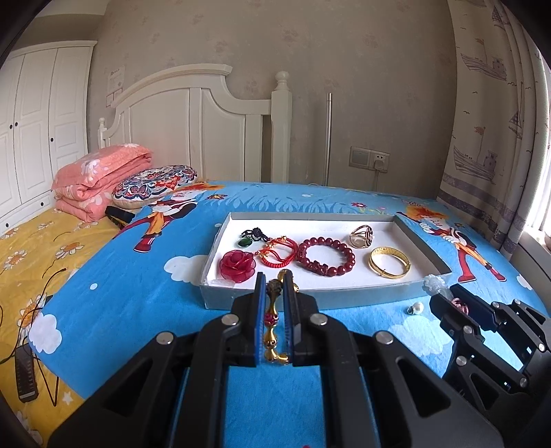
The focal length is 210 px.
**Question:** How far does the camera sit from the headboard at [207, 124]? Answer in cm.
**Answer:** 91.6 cm

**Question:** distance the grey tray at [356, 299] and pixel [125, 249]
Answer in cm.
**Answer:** 33.4 cm

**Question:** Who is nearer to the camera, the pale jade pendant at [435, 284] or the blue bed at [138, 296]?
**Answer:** the pale jade pendant

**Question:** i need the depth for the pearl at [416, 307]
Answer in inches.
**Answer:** 7.1 in

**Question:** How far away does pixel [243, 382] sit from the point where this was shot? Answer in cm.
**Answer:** 13.0 cm

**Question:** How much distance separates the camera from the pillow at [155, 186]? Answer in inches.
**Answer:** 25.8 in

